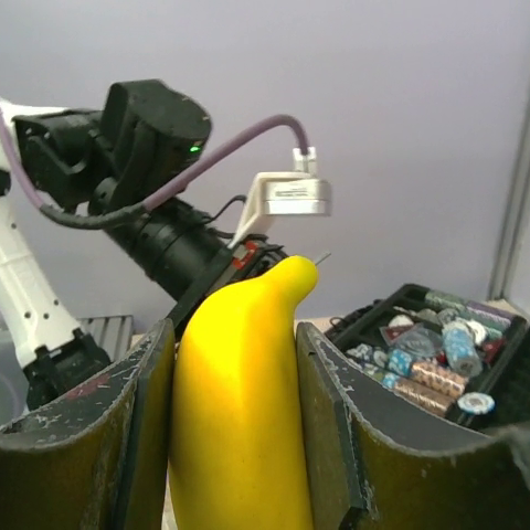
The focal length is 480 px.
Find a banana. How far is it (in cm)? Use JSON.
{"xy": [237, 475], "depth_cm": 10.5}
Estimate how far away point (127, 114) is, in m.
0.299
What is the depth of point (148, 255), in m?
0.341
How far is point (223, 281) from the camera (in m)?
0.318
